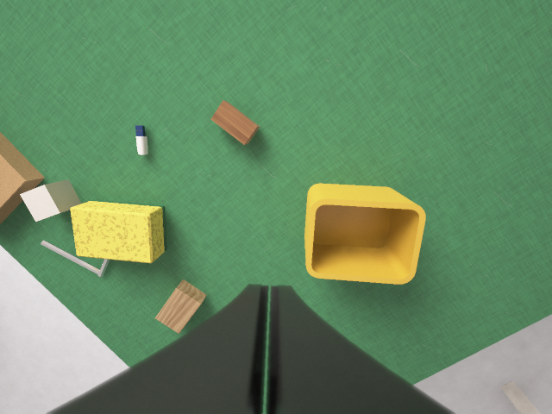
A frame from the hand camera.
(1) Given 56 centimetres, is the hex key at pixel x=78, y=260 nearer the camera than that? Return a boolean.
Solution: true
(2) The cube at pixel x=50, y=199 — depth?
Solution: about 31.5 centimetres
(3) What is the depth value of the block at pixel x=235, y=122?
Solution: about 29.0 centimetres
(4) Measure the bin at pixel x=362, y=234 to the hex key at pixel x=78, y=260, straight line.
Solution: about 36.4 centimetres
(5) What depth would a depth sensor at the camera report for the sponge at pixel x=119, y=230?
Solution: about 31.4 centimetres
(6) closest to cam between the point at x=413, y=222 and the bin at pixel x=362, y=234?
Solution: the point at x=413, y=222
